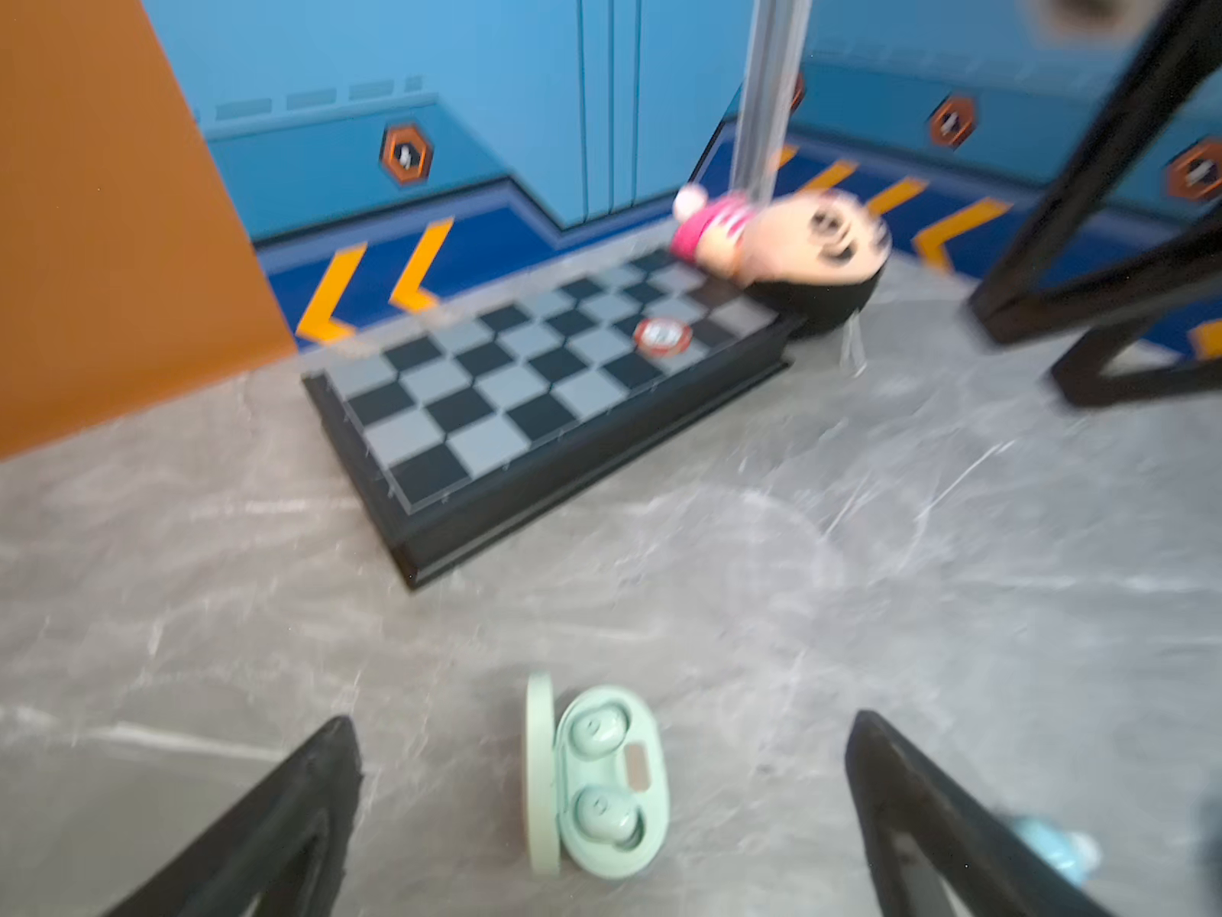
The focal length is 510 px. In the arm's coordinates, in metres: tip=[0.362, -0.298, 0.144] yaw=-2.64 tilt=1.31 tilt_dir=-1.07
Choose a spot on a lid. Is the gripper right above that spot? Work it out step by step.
Lid: pixel (539, 759)
Where the gripper would land: (597, 888)
Error right in the image ≈ -0.022 m
Error up in the image ≈ 0.031 m
Image right, in the arm's axes = (cos(yaw), sin(yaw)) = (cos(-2.64), sin(-2.64)) = (-0.877, -0.481)
Image up, in the arm's axes = (-sin(yaw), cos(yaw)) = (0.481, -0.877)
Move = error right × image right + error up × image up = -0.022 × (-0.877, -0.481) + 0.031 × (0.481, -0.877) = (0.034, -0.017) m
Target = tip + move = (0.362, -0.298) + (0.034, -0.017) = (0.396, -0.315) m
Distance to move = √(0.034² + (-0.017)²) = 0.038 m
Lined up (within 0.02 m)? 0.038 ≥ 0.02, so no
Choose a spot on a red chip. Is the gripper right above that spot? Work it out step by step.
Red chip: pixel (661, 335)
Where the gripper would land: (597, 888)
Error right in the image ≈ 0.042 m
Error up in the image ≈ 0.283 m
Image right, in the arm's axes = (cos(yaw), sin(yaw)) = (cos(-2.64), sin(-2.64)) = (-0.877, -0.481)
Image up, in the arm's axes = (-sin(yaw), cos(yaw)) = (0.481, -0.877)
Move = error right × image right + error up × image up = 0.042 × (-0.877, -0.481) + 0.283 × (0.481, -0.877) = (0.099, -0.268) m
Target = tip + move = (0.362, -0.298) + (0.099, -0.268) = (0.461, -0.566) m
Distance to move = √(0.099² + (-0.268)²) = 0.286 m
Lined up (within 0.02 m)? 0.286 ≥ 0.02, so no
